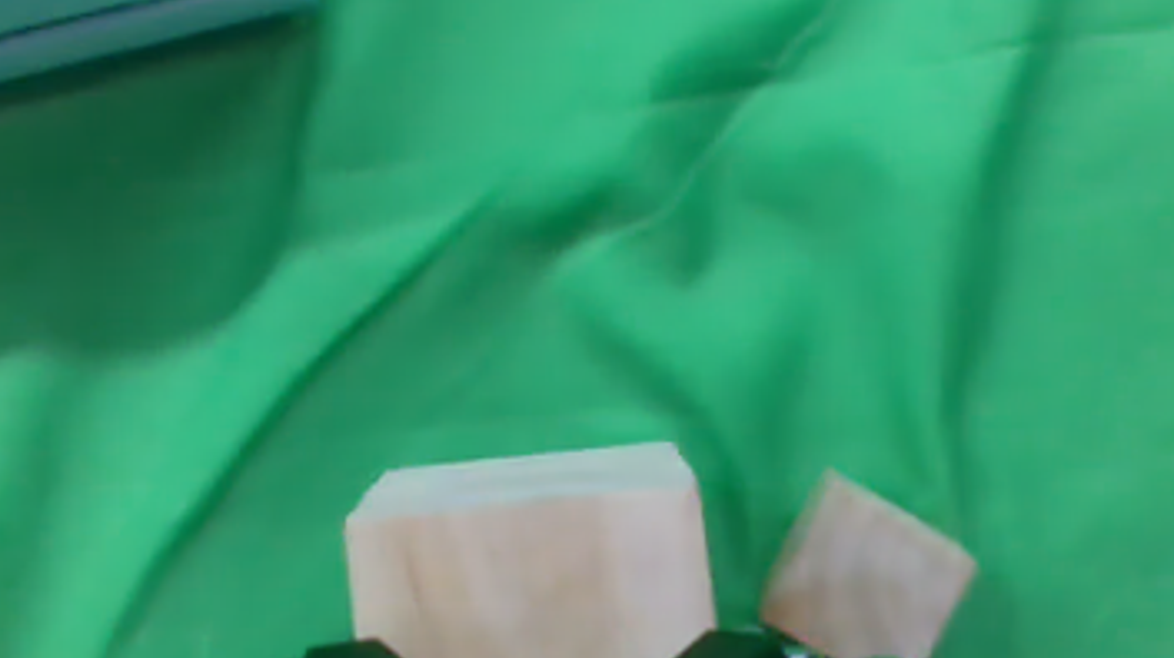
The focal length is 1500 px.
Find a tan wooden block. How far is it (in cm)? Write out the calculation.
Location: (873, 576)
Opposite edges: (790, 542), (945, 625)
Apparent size = √((945 − 790)² + (625 − 542)²) = 176 px
Real size ≈ 3.3 cm
Distance from the camera = focal length × real size ÷ apparent size = 1500 × 3.3 ÷ 176 = 28.1 cm
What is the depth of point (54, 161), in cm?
31.8
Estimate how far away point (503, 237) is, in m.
0.32
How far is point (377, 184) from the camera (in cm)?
31.6
